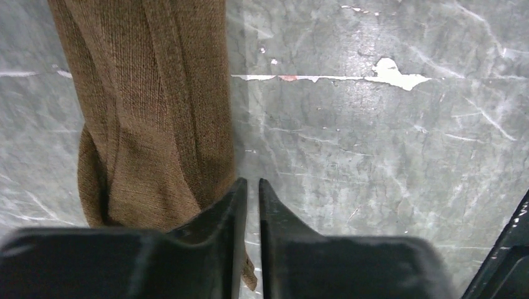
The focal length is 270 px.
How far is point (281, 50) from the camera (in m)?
0.15
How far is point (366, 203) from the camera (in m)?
0.20
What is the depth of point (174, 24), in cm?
12.1
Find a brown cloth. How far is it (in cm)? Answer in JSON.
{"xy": [144, 46], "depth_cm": 12.1}
